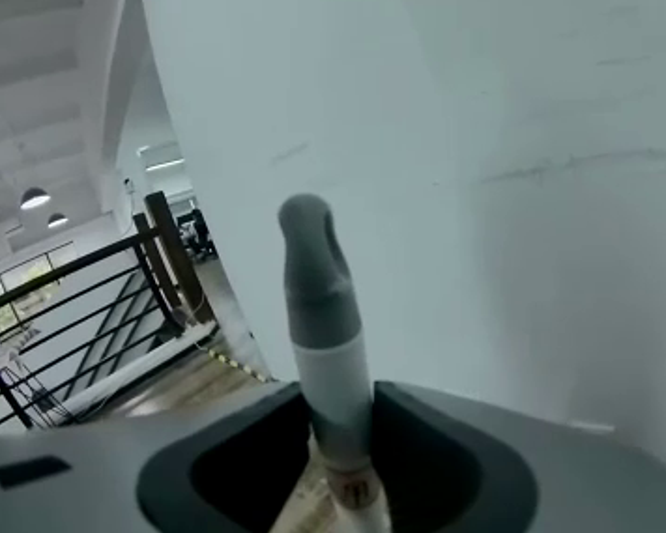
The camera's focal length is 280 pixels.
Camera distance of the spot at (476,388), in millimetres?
548 millimetres.
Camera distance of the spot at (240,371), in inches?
67 inches.
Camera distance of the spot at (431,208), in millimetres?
454 millimetres.
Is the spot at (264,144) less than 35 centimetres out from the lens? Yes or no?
No.
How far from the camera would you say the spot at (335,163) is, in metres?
0.55 metres.
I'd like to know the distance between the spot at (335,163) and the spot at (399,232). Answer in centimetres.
19 centimetres.
